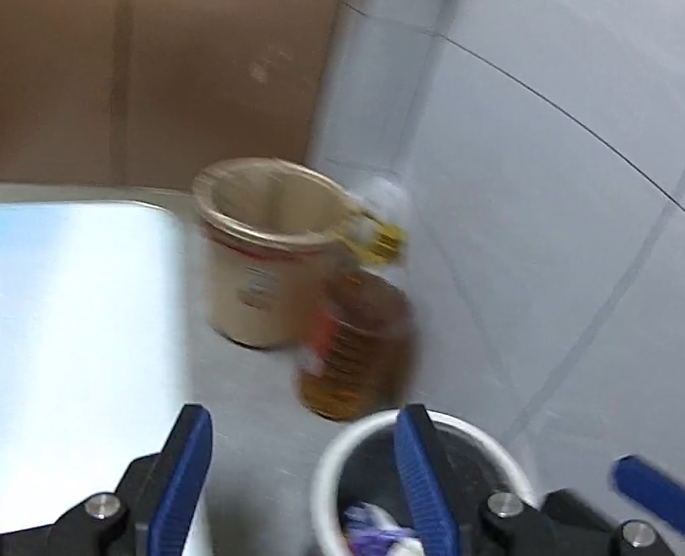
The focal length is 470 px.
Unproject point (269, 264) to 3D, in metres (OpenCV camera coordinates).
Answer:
(-0.115, -0.021, 0.744)

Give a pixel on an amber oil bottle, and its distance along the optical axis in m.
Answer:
[359,348], 0.713 m

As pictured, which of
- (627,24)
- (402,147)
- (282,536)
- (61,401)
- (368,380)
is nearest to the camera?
(61,401)

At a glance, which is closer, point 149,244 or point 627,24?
point 149,244

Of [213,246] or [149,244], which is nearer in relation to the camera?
[149,244]

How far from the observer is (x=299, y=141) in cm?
107.1

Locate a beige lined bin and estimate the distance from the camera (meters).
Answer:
[266, 267], 0.747 meters

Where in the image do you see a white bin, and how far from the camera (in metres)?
(328, 467), 0.448 metres

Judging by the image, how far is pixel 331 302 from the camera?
2.336 ft

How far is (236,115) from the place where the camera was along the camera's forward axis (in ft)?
3.280

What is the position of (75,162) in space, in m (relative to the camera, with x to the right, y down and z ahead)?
(-0.632, -0.283, 0.980)

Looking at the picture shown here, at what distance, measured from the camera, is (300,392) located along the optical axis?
82.4 centimetres

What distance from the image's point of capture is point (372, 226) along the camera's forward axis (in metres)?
0.681

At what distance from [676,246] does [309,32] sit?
835mm

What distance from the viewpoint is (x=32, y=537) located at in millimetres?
62

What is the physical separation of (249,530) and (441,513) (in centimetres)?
64.2

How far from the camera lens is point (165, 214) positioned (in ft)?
1.214

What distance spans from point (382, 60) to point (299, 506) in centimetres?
77.7

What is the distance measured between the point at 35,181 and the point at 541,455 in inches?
46.89

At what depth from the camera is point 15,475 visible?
178 mm
